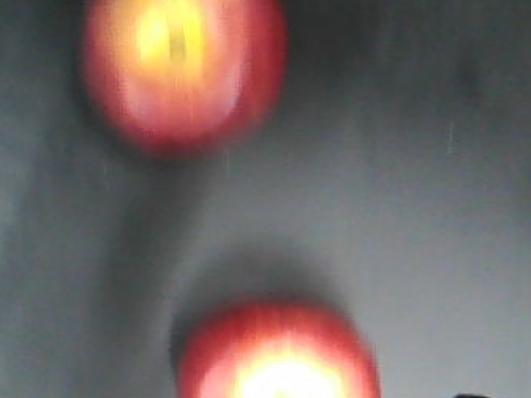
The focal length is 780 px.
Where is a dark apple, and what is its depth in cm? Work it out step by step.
Pixel: (184, 19)
Opposite edges: (84, 48), (285, 48)
Size in the image = 285 − 84 = 201 px
True size ≈ 7.4 cm
Depth = focal length × true size / size in the image = 780 × 7.4 / 201 = 28.7 cm
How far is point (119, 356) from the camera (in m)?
0.346
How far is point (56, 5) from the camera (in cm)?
34.5
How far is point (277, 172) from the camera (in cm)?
34.8
